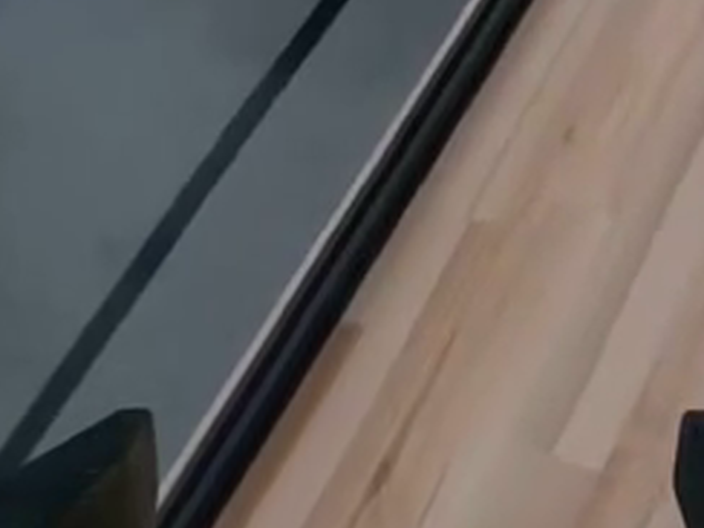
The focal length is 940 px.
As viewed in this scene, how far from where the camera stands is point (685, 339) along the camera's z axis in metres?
0.412

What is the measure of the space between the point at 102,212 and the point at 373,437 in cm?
164.0

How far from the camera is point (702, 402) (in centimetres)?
39.3

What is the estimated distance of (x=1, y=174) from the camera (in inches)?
86.11

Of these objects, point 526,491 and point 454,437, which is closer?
point 526,491

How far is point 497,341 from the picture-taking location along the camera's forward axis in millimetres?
446

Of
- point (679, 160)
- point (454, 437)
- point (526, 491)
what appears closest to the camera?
point (526, 491)

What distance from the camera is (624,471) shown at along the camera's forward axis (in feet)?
1.271

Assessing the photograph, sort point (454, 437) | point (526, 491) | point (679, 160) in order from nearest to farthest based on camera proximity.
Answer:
1. point (526, 491)
2. point (454, 437)
3. point (679, 160)

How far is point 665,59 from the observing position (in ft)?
1.672

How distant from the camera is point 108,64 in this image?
7.509ft

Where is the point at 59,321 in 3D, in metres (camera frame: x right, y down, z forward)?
(-0.579, 0.115, 1.832)

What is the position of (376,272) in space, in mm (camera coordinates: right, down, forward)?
(13, 5, 498)

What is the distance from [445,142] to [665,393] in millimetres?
197

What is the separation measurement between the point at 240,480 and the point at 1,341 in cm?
154.8

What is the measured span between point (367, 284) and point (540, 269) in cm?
9.1

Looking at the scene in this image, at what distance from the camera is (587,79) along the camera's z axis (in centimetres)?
52.0

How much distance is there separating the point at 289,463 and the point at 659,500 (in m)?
0.171

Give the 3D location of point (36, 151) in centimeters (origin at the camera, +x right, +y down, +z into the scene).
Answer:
(-74.4, -26.3, 219.2)

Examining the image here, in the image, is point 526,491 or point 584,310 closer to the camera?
point 526,491

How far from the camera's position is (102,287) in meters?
1.842

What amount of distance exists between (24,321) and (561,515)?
5.441 feet
